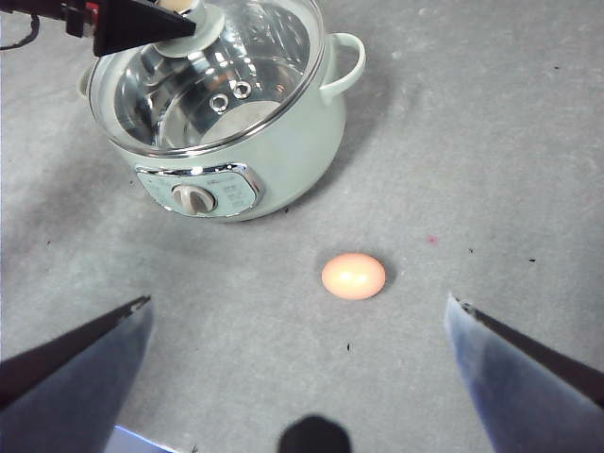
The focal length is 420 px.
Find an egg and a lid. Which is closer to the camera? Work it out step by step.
Egg: at (353, 276), depth ≈ 38.0 cm
Lid: at (166, 101), depth ≈ 46.2 cm
Compare the depths: 38.0 < 46.2
Closer: egg
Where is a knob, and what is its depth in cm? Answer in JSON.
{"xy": [193, 198], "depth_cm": 38.6}
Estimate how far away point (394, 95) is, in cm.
51.4
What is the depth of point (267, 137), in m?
0.360
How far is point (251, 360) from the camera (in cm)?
40.2
